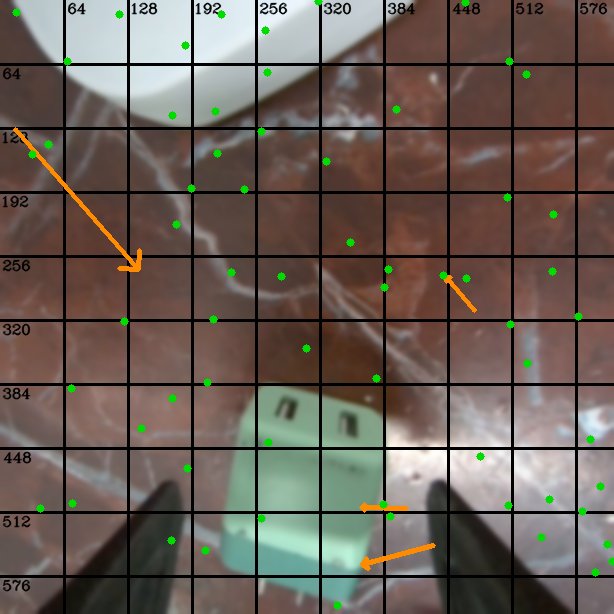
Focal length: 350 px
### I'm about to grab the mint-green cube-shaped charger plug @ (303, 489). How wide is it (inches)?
1.6in

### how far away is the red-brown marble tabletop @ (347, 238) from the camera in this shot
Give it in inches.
3.9in

